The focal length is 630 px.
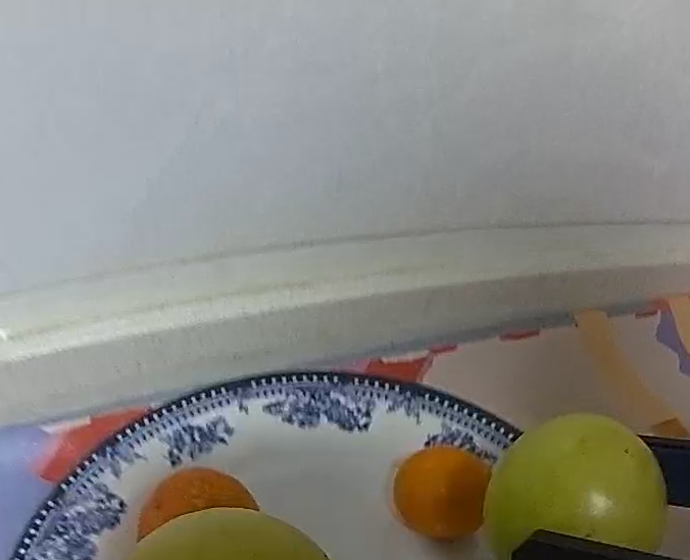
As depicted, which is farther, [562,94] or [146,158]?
[562,94]

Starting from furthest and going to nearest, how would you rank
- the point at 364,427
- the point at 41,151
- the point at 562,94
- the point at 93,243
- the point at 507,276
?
the point at 507,276 > the point at 562,94 > the point at 364,427 > the point at 93,243 > the point at 41,151

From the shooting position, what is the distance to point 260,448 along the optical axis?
9.17 inches

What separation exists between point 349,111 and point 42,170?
4.57 inches

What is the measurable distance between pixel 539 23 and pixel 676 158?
0.140m

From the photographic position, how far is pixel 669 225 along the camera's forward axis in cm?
36.2

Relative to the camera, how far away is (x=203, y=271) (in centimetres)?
24.9

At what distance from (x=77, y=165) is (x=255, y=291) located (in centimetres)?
9.1

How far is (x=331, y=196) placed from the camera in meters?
0.258

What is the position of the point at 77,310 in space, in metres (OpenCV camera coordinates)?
(-0.104, 0.009, 0.231)

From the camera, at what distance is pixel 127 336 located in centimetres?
23.1

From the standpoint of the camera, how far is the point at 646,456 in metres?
0.143

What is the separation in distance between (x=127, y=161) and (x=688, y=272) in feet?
1.118

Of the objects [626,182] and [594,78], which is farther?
[626,182]

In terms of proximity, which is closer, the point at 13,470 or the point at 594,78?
the point at 13,470

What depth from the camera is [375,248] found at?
0.914 ft

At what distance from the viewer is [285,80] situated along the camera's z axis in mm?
224

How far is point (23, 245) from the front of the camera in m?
0.210

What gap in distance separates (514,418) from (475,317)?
0.056 metres

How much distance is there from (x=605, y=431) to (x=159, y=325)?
0.167m

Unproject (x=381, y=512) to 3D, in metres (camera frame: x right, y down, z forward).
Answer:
(0.015, 0.083, 0.216)

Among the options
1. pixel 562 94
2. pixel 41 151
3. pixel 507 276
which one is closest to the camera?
pixel 41 151

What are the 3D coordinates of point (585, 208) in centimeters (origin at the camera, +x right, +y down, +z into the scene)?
(13.0, -4.4, 32.4)
